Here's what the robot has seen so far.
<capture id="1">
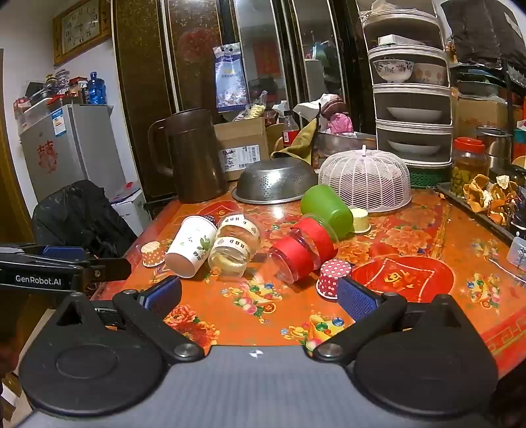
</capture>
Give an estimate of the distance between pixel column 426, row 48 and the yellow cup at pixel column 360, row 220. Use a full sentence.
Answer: The real-world distance between pixel column 426, row 48 and the yellow cup at pixel column 360, row 220 is approximately 452 mm.
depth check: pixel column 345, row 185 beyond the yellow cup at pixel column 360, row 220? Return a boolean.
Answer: True
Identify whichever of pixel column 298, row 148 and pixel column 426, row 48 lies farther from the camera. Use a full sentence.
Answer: Measured from the camera, the farther of pixel column 298, row 148 and pixel column 426, row 48 is pixel column 298, row 148.
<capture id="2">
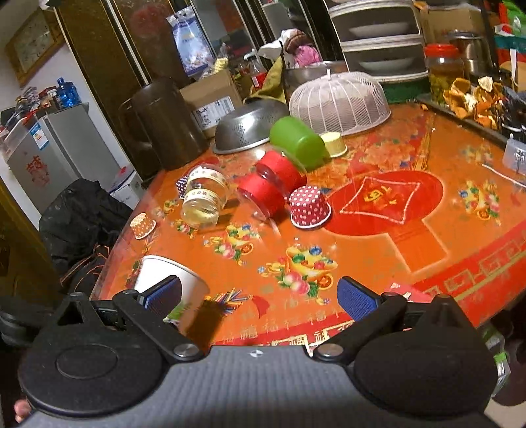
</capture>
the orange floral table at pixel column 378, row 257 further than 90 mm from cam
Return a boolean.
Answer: True
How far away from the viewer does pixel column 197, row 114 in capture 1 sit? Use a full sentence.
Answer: The camera sees pixel column 197, row 114 in capture 1 at a depth of 597 mm.
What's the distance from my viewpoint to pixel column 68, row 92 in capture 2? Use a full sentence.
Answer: The estimated depth of pixel column 68, row 92 in capture 2 from the camera is 1205 mm.
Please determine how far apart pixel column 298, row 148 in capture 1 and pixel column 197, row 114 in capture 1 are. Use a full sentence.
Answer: Taking depth into account, pixel column 298, row 148 in capture 1 and pixel column 197, row 114 in capture 1 are 317 mm apart.
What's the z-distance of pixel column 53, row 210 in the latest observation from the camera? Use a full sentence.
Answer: The range from the camera to pixel column 53, row 210 in the latest observation is 877 mm.
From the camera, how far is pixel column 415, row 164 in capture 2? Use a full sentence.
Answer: The depth of pixel column 415, row 164 in capture 2 is 284 mm.
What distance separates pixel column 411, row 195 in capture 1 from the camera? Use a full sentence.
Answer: Pixel column 411, row 195 in capture 1 has a depth from the camera of 456 mm.
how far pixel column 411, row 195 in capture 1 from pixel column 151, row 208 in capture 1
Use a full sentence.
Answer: The direct distance between pixel column 411, row 195 in capture 1 and pixel column 151, row 208 in capture 1 works out to 1294 mm.
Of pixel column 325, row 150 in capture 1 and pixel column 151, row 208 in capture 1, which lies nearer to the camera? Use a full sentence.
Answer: Comparing how far pixel column 325, row 150 in capture 1 and pixel column 151, row 208 in capture 1 are from the camera, the nearer is pixel column 325, row 150 in capture 1.
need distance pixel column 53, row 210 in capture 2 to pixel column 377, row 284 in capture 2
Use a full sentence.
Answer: Measured in 3D, the distance from pixel column 53, row 210 in capture 2 to pixel column 377, row 284 in capture 2 is 1302 mm.
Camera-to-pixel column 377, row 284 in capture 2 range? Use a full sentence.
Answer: The depth of pixel column 377, row 284 in capture 2 is 187 mm.
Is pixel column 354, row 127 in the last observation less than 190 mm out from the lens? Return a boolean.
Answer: False
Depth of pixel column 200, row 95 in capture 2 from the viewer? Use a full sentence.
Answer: Pixel column 200, row 95 in capture 2 appears at a camera distance of 671 mm.
